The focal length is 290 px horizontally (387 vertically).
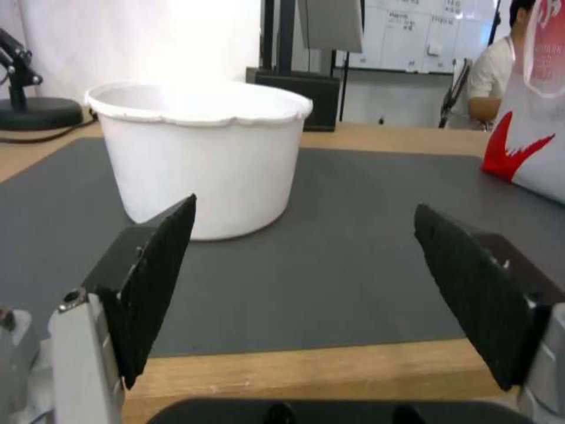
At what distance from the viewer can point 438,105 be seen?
319.8cm

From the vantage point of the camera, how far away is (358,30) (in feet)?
5.450

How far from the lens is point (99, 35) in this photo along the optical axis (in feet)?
2.215

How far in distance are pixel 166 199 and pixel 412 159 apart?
46.9 centimetres

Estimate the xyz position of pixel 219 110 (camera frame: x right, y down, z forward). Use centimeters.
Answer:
(-9.0, -11.2, 41.1)

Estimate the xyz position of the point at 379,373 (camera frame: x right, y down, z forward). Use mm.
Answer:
(62, 75, 180)

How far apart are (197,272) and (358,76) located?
3087 mm

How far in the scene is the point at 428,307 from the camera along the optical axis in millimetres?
228

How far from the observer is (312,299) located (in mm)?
225

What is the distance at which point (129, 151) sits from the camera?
0.239 metres

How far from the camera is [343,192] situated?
1.288 ft

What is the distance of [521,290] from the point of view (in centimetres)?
7.5

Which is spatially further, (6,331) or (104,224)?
(104,224)

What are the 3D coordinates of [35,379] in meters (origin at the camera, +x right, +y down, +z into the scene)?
(-0.061, 0.031, 0.070)

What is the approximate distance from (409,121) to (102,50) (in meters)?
3.171

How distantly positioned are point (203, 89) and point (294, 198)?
0.585 feet

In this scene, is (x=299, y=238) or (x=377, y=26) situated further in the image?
(x=377, y=26)

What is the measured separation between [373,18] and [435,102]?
1.074 metres

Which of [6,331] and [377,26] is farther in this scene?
[377,26]

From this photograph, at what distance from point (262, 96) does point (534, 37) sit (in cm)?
37.0

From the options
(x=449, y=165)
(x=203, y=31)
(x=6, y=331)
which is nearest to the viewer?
(x=6, y=331)

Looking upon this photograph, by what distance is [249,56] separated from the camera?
72.8 cm

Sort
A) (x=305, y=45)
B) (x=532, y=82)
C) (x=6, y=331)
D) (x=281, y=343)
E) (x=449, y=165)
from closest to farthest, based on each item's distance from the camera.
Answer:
(x=6, y=331) < (x=281, y=343) < (x=532, y=82) < (x=449, y=165) < (x=305, y=45)
